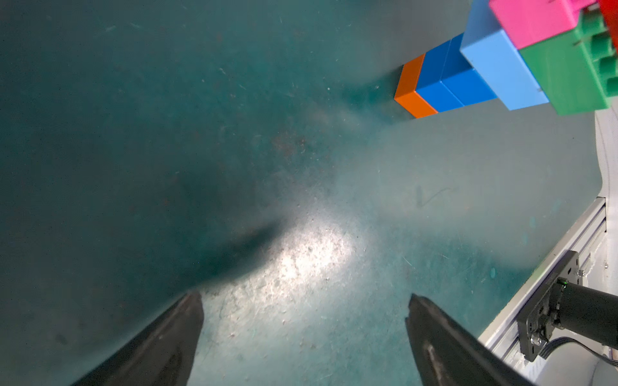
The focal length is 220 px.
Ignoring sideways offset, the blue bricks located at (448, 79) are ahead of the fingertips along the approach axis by eighty-seven millimetres.
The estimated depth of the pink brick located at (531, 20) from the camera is eighty-five millimetres.
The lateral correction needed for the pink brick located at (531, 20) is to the right.
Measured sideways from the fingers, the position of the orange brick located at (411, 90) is seventy-seven millimetres to the right.
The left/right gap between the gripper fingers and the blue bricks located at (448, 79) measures eighty-nine millimetres to the right.
